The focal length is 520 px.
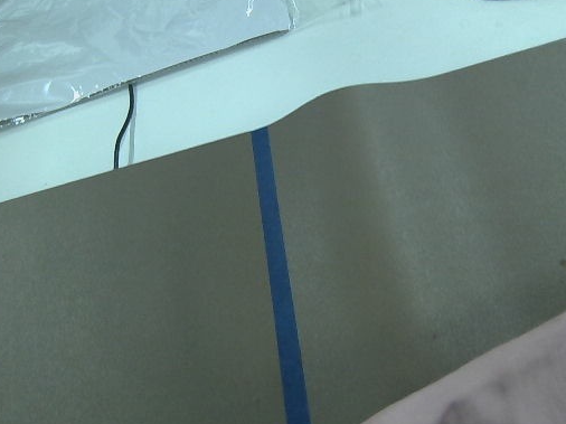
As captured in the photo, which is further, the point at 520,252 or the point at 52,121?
the point at 52,121

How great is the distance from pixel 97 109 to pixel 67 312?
28.4 cm

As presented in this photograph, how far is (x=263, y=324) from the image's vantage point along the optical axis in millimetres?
236

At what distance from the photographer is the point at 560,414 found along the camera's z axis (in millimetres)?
178

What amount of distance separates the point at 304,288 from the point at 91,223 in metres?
0.133

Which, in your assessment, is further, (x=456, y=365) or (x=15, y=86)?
(x=15, y=86)

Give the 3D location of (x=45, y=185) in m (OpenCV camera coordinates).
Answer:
(-0.211, -0.024, 0.474)

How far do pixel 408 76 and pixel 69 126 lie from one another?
316 millimetres

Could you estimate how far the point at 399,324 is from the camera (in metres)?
0.218

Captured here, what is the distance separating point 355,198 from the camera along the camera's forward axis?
25.4cm

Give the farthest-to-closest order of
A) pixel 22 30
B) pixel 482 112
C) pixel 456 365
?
pixel 22 30
pixel 482 112
pixel 456 365

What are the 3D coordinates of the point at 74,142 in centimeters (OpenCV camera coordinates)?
(-19.2, -6.4, 49.0)

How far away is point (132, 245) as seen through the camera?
280mm

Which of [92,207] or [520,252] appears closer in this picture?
[520,252]

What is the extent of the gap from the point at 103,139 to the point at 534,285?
39.2cm

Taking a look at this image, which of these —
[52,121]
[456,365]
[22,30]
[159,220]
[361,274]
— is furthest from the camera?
[22,30]

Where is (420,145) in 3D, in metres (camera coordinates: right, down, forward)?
(0.069, -0.033, 0.258)

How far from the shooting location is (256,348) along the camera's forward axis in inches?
9.13

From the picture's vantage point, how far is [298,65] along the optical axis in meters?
0.459

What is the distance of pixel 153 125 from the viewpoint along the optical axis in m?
0.472

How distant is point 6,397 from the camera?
257 mm

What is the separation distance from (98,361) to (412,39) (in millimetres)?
347

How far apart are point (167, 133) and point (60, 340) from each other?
239 mm
